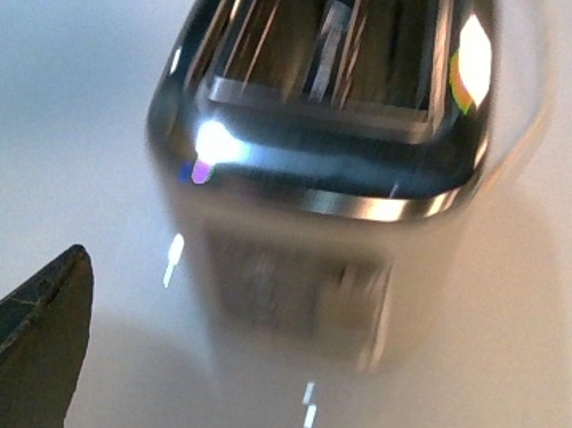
**Question:** you're the gripper. is the blurred toaster at pixel [333, 59] less than 40 cm from your fingertips? Yes or no?
**Answer:** Yes.

